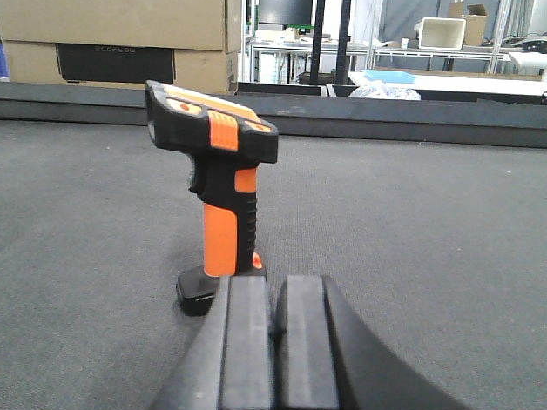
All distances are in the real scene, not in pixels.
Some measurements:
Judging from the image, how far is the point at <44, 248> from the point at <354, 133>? 64.5 centimetres
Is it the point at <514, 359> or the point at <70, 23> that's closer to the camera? The point at <514, 359>
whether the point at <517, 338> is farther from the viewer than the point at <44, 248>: No
